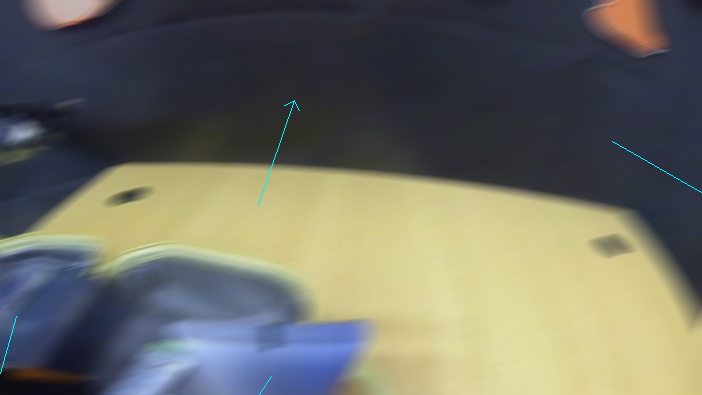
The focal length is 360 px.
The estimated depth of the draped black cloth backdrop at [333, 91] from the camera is 20 in.
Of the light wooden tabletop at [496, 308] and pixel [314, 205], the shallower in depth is the light wooden tabletop at [496, 308].
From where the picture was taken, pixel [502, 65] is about 17 in away.
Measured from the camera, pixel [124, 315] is 11 in away.
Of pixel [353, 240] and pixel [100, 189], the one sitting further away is pixel [100, 189].
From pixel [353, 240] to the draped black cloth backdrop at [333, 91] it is 10 in.
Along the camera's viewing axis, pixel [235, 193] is 21 in out.
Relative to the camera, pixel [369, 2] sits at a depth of 16 in.
